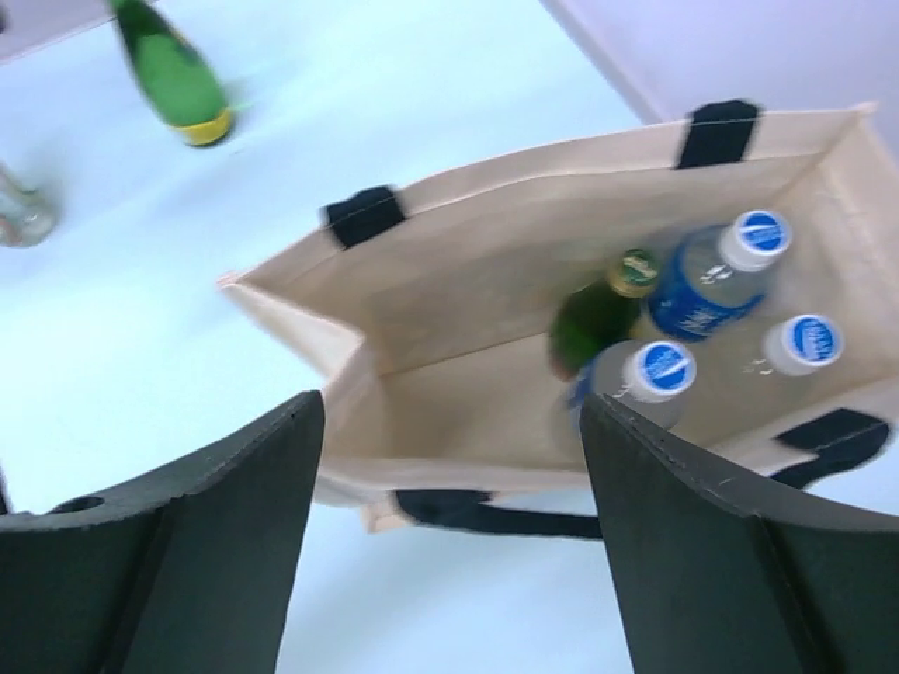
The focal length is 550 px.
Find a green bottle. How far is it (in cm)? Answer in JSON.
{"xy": [183, 90], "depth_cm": 50.1}
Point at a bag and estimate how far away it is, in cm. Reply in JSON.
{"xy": [419, 301], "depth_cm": 39.1}
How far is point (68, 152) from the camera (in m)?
0.57
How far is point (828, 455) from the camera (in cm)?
22.5
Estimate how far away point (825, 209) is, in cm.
29.6
